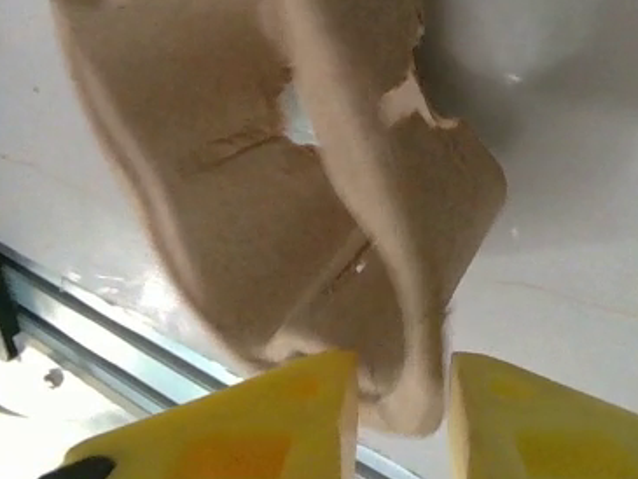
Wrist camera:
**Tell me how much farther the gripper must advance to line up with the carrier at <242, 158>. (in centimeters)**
6.8 cm.

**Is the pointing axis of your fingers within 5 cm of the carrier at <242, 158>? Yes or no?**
Yes.

